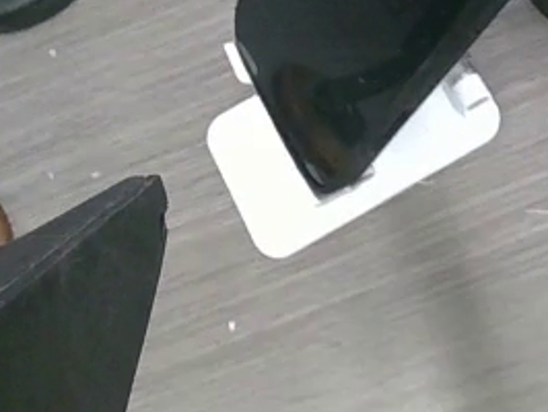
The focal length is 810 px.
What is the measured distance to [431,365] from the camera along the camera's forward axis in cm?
30.5

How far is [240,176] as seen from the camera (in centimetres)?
33.3

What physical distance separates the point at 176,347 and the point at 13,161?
0.373 ft

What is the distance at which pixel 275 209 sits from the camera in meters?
0.326

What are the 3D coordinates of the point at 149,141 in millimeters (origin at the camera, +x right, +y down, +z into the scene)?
(-52, -28, 355)

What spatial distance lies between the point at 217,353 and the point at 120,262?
0.665 feet

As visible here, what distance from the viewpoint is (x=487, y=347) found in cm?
29.9

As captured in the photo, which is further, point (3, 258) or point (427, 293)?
point (427, 293)

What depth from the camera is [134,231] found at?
141mm

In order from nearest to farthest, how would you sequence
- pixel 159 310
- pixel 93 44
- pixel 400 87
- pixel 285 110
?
pixel 400 87
pixel 285 110
pixel 159 310
pixel 93 44

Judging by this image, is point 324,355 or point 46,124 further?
point 46,124

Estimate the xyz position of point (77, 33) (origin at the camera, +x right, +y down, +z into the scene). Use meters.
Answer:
(-0.088, -0.079, 0.375)

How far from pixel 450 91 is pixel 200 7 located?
119mm

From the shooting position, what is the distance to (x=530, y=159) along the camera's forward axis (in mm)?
303

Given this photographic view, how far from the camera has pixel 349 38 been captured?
218 mm

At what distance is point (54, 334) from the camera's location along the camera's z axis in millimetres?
111

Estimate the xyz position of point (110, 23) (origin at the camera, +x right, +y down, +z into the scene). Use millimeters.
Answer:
(-73, -83, 370)

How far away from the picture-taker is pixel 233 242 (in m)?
0.336

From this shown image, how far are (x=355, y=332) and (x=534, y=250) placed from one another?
0.247ft

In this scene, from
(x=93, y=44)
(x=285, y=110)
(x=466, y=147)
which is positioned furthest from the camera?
(x=93, y=44)

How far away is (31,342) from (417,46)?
123 mm

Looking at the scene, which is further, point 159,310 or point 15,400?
point 159,310

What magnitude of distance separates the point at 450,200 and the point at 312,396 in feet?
0.299
